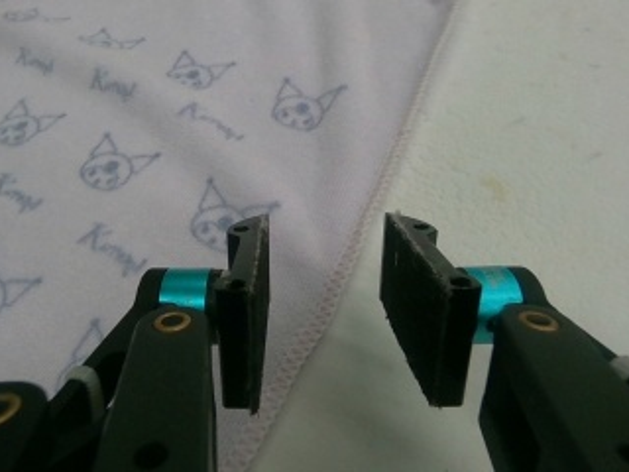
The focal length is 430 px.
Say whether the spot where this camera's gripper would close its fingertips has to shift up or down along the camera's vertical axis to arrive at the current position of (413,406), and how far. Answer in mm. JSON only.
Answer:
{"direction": "down", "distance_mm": 37}

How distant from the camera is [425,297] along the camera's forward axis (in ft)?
0.264

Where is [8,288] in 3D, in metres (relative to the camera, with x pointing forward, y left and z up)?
(0.133, 0.101, -0.017)

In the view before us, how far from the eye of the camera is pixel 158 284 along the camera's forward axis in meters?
0.078

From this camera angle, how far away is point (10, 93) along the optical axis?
0.187 m

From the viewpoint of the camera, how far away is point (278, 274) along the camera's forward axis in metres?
0.131

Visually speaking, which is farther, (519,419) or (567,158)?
(567,158)

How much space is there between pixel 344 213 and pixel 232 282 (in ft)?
0.245

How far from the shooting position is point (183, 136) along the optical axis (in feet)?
0.543

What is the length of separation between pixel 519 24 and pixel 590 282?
0.123 meters

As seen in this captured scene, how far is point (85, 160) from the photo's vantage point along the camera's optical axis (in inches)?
6.37

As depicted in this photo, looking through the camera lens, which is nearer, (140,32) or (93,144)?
(93,144)

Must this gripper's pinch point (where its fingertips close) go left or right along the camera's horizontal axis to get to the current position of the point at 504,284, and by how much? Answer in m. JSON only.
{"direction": "right", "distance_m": 0.034}

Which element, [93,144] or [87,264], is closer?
[87,264]

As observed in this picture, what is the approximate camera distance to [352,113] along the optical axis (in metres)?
0.167

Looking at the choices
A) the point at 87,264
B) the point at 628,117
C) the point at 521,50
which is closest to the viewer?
the point at 87,264

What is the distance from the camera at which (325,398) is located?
0.366 ft

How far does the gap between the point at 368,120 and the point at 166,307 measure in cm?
11.8

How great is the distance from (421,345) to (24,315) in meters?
0.121

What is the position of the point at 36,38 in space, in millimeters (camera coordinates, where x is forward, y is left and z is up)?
(210, 144, 103)

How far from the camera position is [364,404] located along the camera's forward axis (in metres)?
0.111

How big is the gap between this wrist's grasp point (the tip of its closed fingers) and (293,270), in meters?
0.021

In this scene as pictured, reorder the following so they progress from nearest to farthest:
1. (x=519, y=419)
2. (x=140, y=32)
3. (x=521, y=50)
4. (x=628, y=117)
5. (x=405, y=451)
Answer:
(x=519, y=419), (x=405, y=451), (x=628, y=117), (x=521, y=50), (x=140, y=32)

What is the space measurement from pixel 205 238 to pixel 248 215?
16mm

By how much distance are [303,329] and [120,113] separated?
4.87 inches

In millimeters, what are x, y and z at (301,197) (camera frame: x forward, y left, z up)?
(147, 5, 13)

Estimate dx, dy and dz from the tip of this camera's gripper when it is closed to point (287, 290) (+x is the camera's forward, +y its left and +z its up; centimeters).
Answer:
(1.6, 0.8, -1.0)
